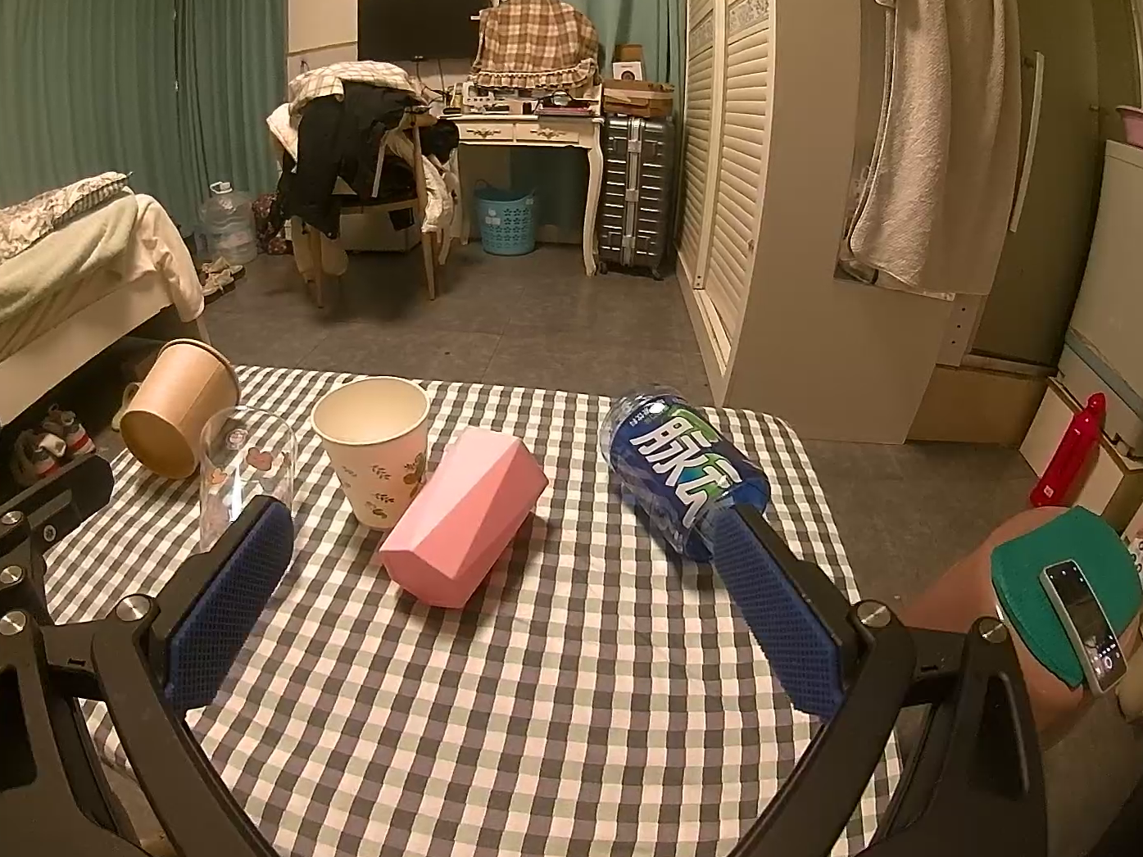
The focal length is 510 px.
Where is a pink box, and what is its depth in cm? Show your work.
Position in the image: (471, 507)
Opposite edges: (423, 488), (507, 545)
Size in the image = √((507 − 423)² + (545 − 488)²) = 102 px
Actual size ≈ 5.5 cm
Depth = focal length × actual size ÷ size in the image = 510 × 5.5 ÷ 102 = 27.5 cm
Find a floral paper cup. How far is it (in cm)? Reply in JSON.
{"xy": [375, 448], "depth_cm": 26.5}
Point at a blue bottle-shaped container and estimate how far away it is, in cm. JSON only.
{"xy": [676, 466], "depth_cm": 27.2}
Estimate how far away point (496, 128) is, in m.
2.048
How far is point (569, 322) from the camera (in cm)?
181.8
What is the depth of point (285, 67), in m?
2.549
